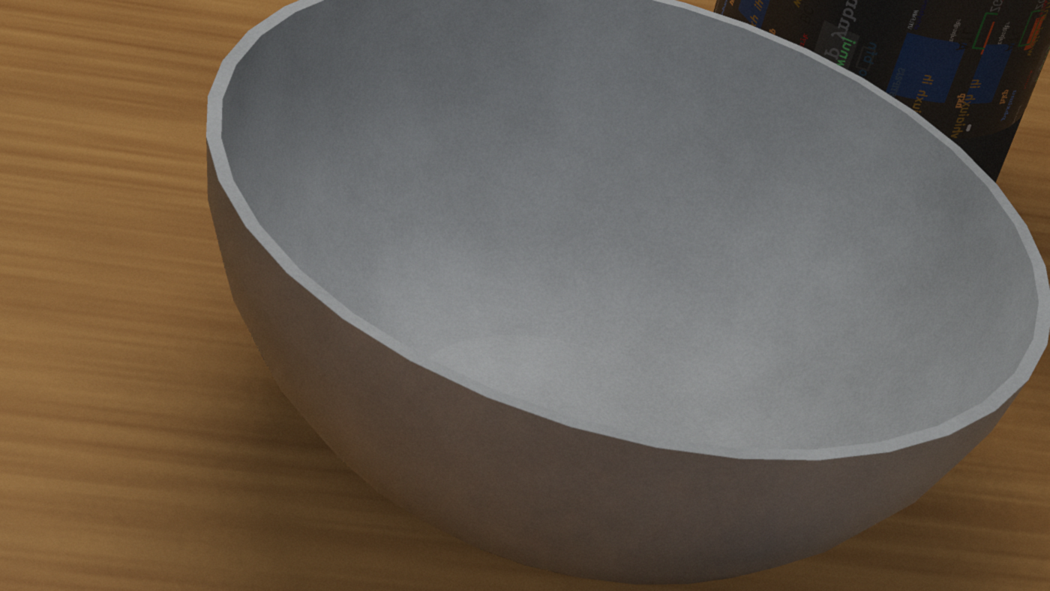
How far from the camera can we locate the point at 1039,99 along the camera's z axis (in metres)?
0.75

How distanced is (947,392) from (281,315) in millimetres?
155

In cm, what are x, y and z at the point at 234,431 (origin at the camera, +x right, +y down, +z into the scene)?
(-6.3, 2.9, 52.4)

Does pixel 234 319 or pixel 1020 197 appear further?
pixel 1020 197

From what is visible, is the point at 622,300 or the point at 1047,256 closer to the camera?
the point at 622,300

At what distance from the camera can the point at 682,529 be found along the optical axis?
0.45m

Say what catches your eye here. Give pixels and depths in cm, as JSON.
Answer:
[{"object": "bowl", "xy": [614, 277], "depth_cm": 58.6}]

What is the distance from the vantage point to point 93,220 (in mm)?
577

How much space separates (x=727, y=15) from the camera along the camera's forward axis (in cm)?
64.1

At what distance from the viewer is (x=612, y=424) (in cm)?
55.1

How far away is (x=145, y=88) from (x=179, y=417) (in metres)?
0.14

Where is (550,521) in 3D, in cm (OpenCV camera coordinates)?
(0.5, 4.2, 45.3)

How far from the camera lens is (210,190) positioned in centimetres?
48.5

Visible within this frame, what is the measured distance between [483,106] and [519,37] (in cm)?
1.9

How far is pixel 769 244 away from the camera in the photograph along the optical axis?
0.58m

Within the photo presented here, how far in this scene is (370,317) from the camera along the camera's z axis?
0.56 metres

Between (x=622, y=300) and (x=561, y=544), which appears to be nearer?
(x=561, y=544)

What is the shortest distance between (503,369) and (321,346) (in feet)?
0.37
